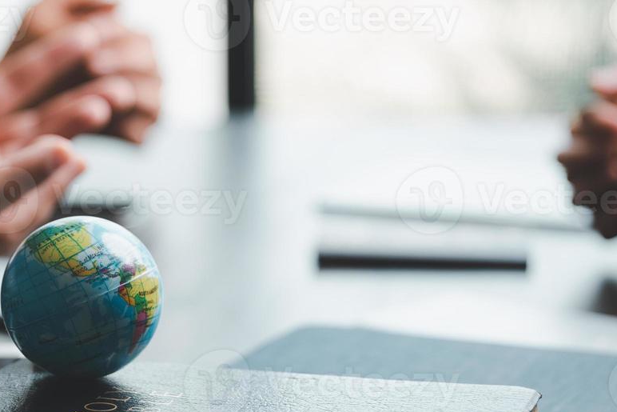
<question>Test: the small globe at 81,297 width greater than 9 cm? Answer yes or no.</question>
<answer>No</answer>
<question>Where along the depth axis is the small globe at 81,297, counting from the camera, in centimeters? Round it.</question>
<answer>62 cm</answer>
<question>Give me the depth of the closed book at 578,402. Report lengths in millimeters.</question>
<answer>687 mm</answer>
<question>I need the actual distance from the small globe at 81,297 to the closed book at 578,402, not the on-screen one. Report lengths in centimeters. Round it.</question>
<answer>21 cm</answer>
